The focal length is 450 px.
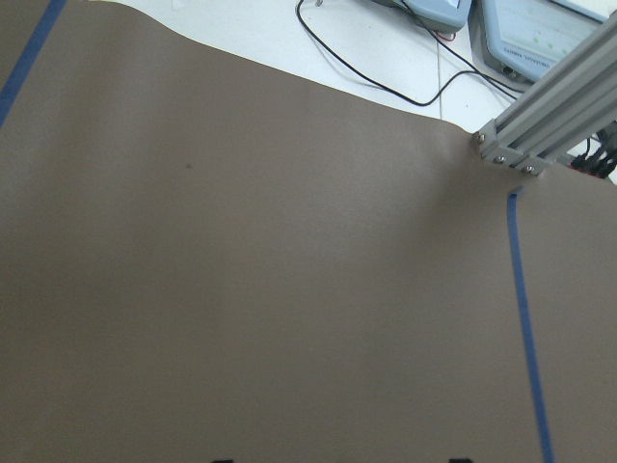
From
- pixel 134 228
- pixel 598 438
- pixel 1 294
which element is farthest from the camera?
pixel 598 438

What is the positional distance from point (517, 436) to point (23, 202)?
0.358m

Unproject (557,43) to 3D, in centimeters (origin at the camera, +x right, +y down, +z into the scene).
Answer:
(39.5, -30.2, 70.9)

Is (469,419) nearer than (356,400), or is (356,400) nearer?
(356,400)

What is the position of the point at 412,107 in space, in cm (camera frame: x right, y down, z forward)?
(13.3, -16.3, 57.7)

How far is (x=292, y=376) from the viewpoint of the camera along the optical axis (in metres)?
0.279

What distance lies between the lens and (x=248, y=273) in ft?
0.973

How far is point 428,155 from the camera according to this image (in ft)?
1.304

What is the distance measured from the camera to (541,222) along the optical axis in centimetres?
41.2

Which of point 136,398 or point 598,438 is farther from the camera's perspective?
point 598,438

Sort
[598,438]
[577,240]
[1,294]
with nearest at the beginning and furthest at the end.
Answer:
[1,294], [598,438], [577,240]

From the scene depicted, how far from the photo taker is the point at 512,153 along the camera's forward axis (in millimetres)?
400

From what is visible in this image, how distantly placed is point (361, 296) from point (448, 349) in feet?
0.247

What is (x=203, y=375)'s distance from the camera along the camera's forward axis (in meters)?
0.262

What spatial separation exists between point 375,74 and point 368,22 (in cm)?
9.4

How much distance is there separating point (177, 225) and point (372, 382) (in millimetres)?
164

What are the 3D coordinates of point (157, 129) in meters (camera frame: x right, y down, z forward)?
(-0.107, -0.074, 0.317)

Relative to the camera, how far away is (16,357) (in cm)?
23.4

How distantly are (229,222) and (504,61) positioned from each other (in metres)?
0.535

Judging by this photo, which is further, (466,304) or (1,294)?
(466,304)

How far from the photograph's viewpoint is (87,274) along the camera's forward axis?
26.3cm

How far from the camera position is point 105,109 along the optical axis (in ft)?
1.016

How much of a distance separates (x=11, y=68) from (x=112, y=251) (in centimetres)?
14.8
